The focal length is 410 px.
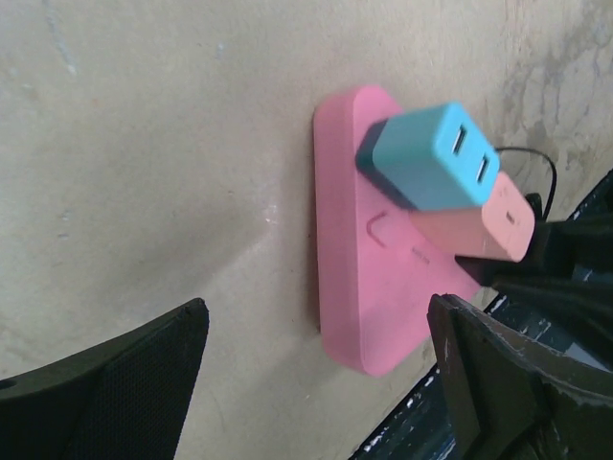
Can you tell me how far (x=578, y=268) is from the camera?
8.33 inches

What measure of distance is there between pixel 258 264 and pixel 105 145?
8.3cm

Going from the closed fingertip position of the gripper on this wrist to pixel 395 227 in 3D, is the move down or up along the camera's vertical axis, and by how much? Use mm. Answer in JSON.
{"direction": "up", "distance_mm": 27}

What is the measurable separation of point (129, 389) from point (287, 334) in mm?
128

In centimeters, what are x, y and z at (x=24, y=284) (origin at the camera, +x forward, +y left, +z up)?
(16.3, 10.4, -2.0)

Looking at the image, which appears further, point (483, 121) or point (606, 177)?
point (606, 177)

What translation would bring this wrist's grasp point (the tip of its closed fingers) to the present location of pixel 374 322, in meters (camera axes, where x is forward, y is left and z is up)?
(0.038, -0.024, -0.017)

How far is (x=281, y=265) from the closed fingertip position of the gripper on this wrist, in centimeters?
6.7

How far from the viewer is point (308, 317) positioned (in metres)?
0.226

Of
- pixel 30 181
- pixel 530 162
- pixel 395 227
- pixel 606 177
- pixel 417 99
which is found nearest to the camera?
pixel 30 181

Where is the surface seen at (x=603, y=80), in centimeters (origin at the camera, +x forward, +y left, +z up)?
(32.1, -25.0, 12.6)

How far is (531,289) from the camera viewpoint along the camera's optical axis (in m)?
0.189

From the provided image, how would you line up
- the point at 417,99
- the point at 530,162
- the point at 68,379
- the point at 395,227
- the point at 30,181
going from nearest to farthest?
1. the point at 68,379
2. the point at 30,181
3. the point at 395,227
4. the point at 417,99
5. the point at 530,162

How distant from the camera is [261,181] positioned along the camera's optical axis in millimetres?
198

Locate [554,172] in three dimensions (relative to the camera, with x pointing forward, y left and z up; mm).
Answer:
(309, -197, 46)

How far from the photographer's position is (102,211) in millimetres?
170

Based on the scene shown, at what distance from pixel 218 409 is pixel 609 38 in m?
0.397

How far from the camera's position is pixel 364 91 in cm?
17.9

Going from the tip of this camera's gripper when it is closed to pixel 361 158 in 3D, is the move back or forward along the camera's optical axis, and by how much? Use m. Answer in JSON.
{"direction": "forward", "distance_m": 0.028}

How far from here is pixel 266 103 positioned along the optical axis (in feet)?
0.631

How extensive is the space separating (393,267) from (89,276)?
0.421 feet

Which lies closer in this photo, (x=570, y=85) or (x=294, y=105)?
(x=294, y=105)

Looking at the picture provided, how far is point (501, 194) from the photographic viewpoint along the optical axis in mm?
168

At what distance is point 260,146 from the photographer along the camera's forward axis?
0.195 m

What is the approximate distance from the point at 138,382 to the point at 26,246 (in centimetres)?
9.2

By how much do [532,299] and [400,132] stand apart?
0.354 ft
